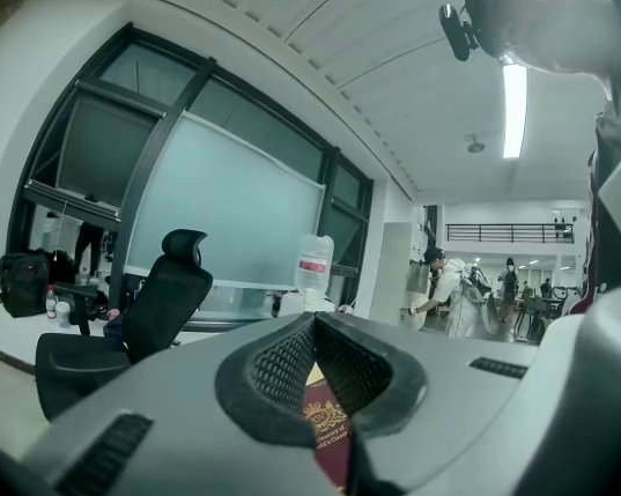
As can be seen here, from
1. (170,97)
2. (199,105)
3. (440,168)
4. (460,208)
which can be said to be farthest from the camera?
(460,208)

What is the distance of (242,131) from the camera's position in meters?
1.368

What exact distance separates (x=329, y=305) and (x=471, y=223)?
821.9cm

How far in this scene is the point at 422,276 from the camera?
215.2 cm

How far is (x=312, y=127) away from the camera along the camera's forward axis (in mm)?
1725

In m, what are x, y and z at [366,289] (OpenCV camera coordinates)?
(0.767, 0.586, 2.365)

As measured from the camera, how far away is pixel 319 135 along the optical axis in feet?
6.058

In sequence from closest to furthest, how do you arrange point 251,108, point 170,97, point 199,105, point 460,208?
1. point 170,97
2. point 199,105
3. point 251,108
4. point 460,208

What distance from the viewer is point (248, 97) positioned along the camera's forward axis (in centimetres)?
129.5

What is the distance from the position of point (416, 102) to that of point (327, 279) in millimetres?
1981

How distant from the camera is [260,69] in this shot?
1.029m

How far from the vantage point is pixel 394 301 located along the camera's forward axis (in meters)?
2.054

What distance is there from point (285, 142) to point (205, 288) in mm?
1668

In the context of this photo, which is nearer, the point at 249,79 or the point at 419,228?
the point at 249,79

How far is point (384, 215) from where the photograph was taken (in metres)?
2.393

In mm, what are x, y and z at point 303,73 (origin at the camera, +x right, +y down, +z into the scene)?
(-58, -1581, 1146)

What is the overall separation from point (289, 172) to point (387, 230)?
1.534 metres

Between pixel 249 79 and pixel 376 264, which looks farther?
pixel 376 264

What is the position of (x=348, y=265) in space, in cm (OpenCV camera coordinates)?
(57.0, 26.4, 259.4)

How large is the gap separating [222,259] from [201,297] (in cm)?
75.7

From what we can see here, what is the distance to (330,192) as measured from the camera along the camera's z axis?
195.8 centimetres

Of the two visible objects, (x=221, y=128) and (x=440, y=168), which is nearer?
(x=221, y=128)

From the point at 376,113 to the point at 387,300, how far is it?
2274mm
